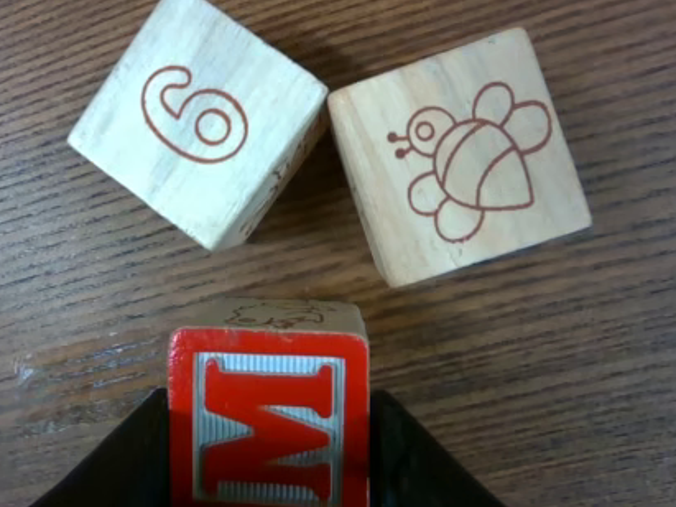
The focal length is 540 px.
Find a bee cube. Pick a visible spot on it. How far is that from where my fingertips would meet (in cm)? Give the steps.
Where the fingertips would meet: pixel (271, 415), depth ≈ 9.5 cm
Bee cube: pixel (454, 153), depth ≈ 7.6 cm
Forward = object depth - fingertip depth = 7.6 - 9.5 = -1.9 cm
Right of the fingertips ≈ 2.6 cm
Down from the fingertips ≈ -4.4 cm
Straight-line distance = sqrt(forward^2 + right^2 + down^2) = sqrt((-1.9)^2 + 2.6^2 + (-4.4)^2) = 5.5 cm
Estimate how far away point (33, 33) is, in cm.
11.6
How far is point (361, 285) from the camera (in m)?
0.11
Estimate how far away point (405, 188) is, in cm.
7.7
